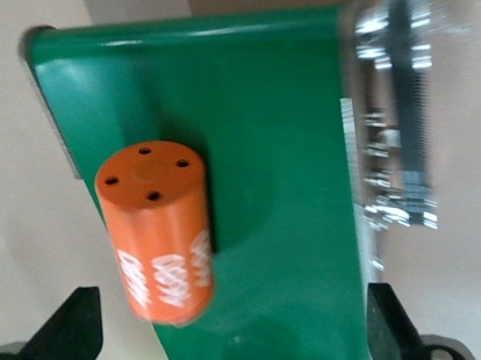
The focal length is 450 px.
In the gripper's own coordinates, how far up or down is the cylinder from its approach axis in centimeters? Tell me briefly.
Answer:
Roughly 1.8 cm up.
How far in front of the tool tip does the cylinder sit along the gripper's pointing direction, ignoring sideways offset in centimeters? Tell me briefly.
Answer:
Around 1.9 cm to go.
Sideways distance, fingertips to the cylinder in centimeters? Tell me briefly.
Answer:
Best guess: 3.2 cm to the left.
